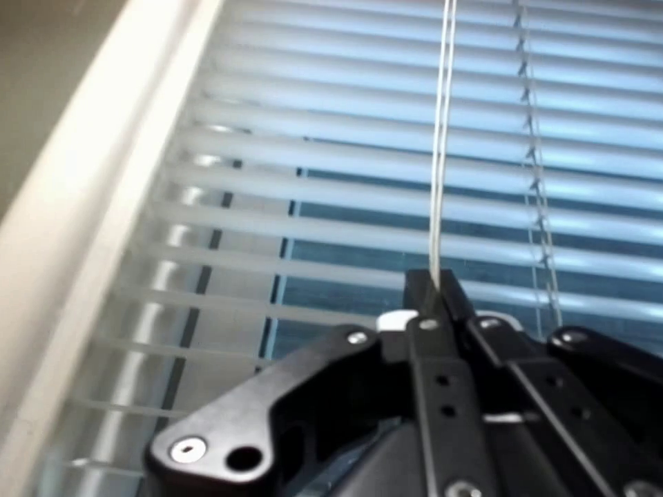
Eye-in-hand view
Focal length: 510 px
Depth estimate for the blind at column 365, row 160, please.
Roughly 29.7 cm from the viewpoint.
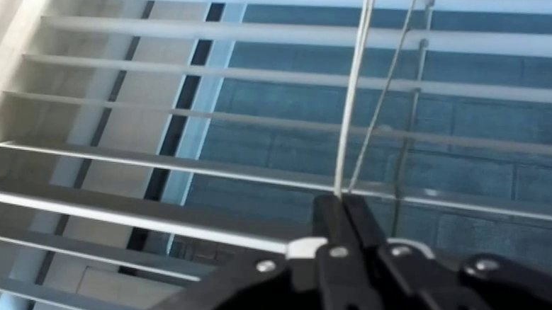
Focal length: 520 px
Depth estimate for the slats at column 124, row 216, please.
Roughly 23.6 cm from the viewpoint.
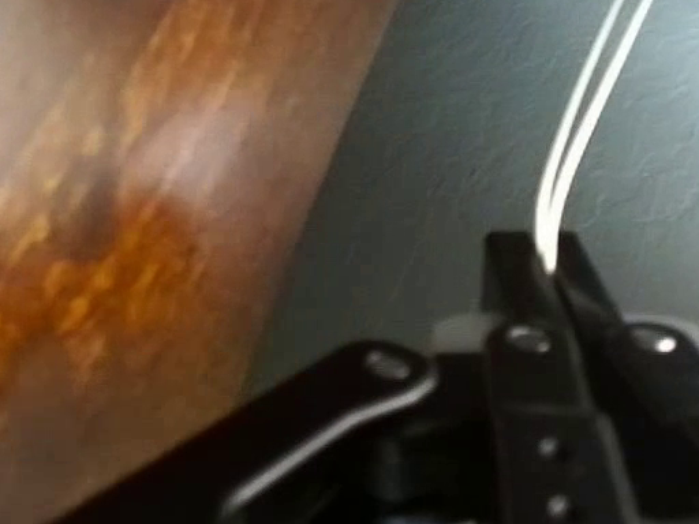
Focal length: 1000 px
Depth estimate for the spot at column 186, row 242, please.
Roughly 15.6 cm from the viewpoint.
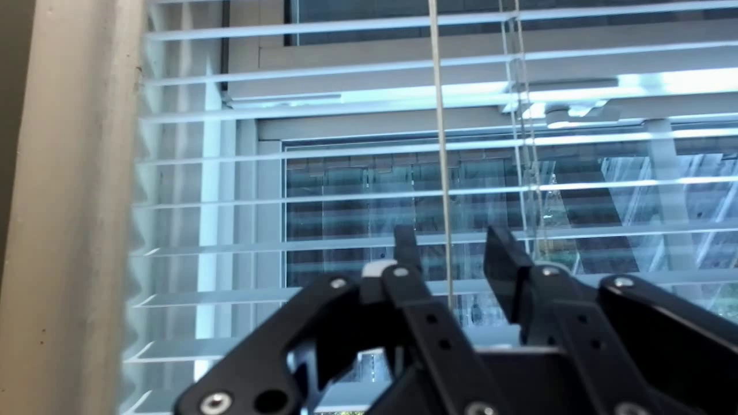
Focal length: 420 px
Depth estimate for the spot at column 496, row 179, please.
Roughly 29.9 cm from the viewpoint.
